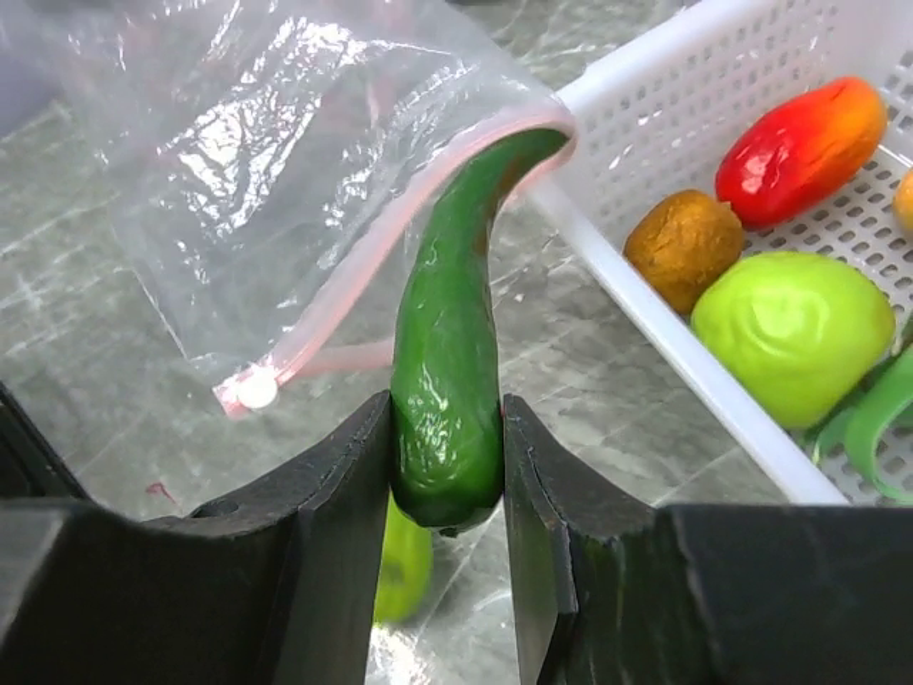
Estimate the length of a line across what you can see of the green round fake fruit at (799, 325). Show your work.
Actual size ~ 6.8 cm
Opposite edges: (739, 261), (854, 384)
Apparent size = sqrt((854 - 739)**2 + (384 - 261)**2) = 168 px
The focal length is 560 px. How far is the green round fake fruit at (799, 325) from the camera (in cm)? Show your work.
Depth = focal length * actual size / apparent size = 560 * 6.8 / 168 = 22.7 cm
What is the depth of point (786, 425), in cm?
24.6
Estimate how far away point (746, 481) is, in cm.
27.3
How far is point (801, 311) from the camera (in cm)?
22.3
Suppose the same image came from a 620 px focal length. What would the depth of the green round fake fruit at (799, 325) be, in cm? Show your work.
Depth = focal length * actual size / apparent size = 620 * 6.8 / 168 = 25.1 cm
